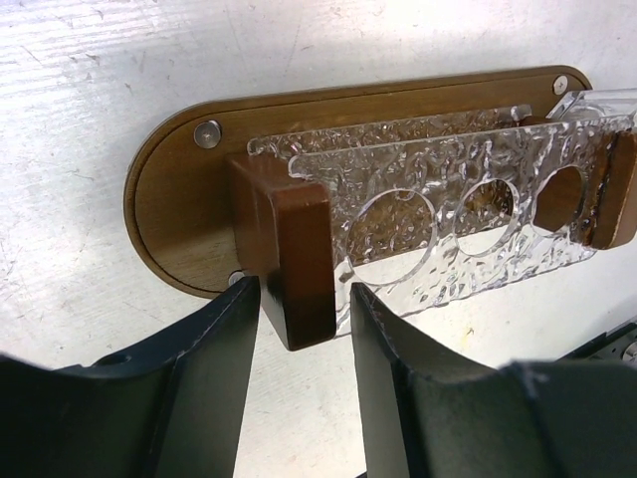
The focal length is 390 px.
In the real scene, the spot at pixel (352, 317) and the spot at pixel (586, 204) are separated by 0.139 meters, point to point.
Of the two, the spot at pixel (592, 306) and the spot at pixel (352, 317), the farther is the spot at pixel (592, 306).
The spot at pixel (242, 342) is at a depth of 0.119 meters.
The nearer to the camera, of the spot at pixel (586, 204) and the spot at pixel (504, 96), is the spot at pixel (586, 204).
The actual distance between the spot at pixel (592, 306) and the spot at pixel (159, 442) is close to 0.486 meters.
